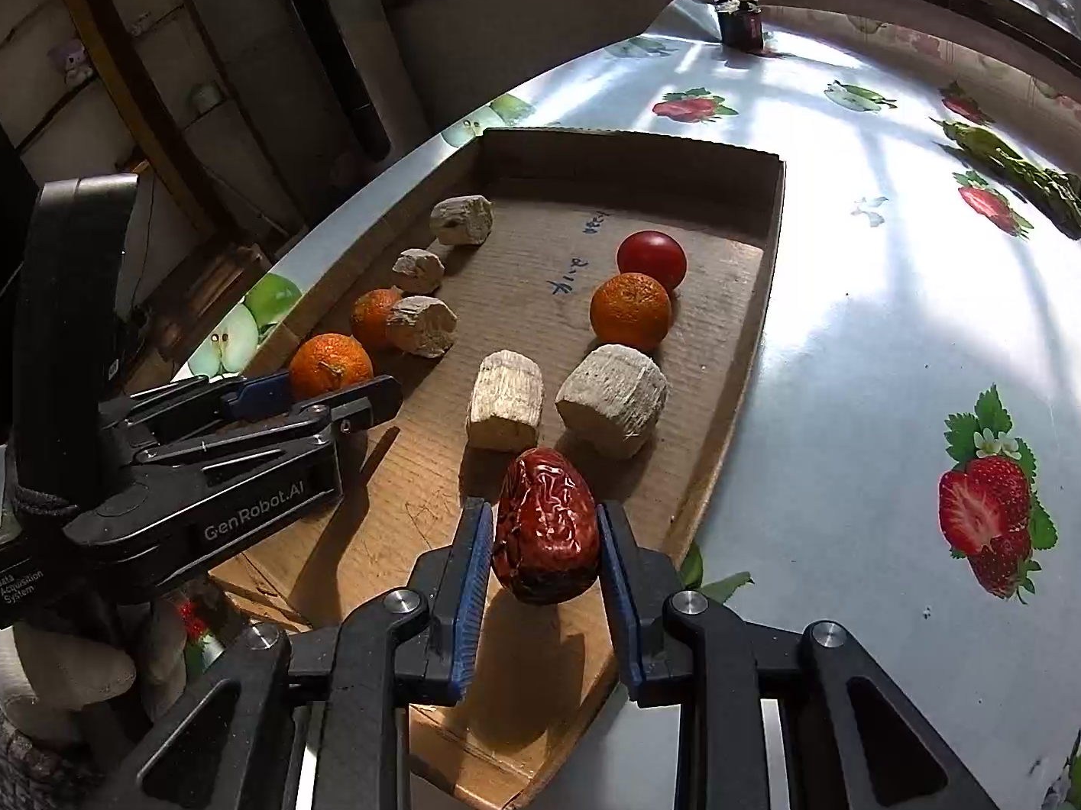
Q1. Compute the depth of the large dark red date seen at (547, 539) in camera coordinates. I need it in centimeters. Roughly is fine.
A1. 10

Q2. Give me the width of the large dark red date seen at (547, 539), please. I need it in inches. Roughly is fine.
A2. 1

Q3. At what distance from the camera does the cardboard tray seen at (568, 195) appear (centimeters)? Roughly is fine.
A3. 27

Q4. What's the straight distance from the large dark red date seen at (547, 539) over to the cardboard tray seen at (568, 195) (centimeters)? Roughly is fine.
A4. 23

